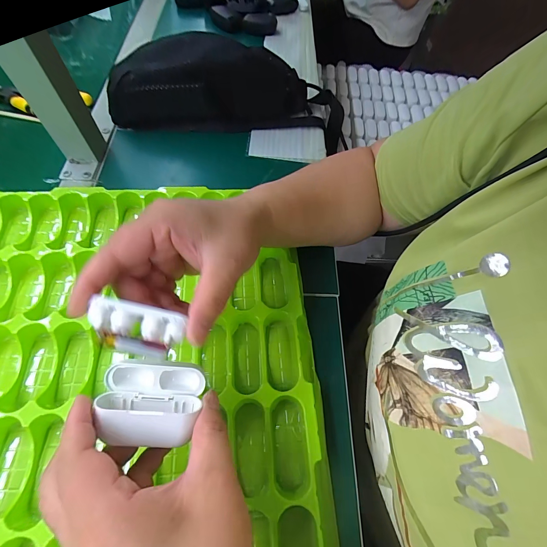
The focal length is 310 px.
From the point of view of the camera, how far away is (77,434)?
0.172 metres

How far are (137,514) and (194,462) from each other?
3.5cm

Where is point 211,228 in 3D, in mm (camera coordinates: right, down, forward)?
(-43, -31, 211)

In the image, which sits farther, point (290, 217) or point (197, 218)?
point (290, 217)

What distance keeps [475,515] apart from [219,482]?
14.1 cm

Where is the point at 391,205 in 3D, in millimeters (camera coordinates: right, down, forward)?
(126, -72, 325)

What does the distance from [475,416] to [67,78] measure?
1.564 feet

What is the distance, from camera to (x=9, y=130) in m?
0.451

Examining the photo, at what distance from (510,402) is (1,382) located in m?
0.397

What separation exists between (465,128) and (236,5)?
60.1 cm

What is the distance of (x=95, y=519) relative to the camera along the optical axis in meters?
0.142

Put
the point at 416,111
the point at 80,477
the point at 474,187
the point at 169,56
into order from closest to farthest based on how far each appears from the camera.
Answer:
the point at 80,477 → the point at 474,187 → the point at 169,56 → the point at 416,111

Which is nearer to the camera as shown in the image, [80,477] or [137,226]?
[80,477]

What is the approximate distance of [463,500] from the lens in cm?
17.4

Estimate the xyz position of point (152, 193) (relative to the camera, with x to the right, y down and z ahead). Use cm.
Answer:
(-13.8, -9.1, 34.7)

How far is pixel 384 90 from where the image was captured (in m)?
0.776

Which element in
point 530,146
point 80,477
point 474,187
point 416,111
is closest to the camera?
point 80,477

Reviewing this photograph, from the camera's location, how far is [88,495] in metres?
0.147

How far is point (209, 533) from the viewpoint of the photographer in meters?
0.153

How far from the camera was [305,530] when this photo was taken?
9.41 inches

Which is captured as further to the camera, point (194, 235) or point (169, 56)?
point (169, 56)

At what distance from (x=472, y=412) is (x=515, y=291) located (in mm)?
79

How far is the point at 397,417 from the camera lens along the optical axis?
22.3 centimetres
